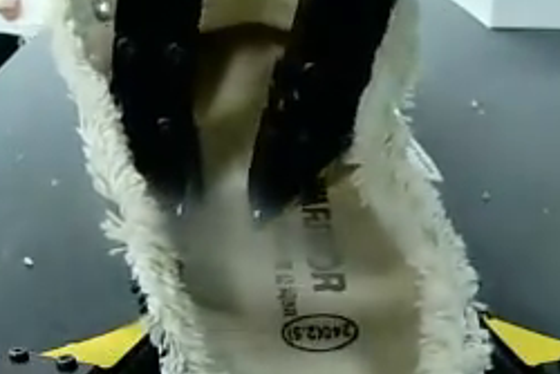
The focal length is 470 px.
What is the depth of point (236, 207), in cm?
14.2
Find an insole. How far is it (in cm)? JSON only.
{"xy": [303, 292], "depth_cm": 11.7}
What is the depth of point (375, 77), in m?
0.109
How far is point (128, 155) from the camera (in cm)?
10.3
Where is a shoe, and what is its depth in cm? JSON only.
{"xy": [316, 334], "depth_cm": 10.5}
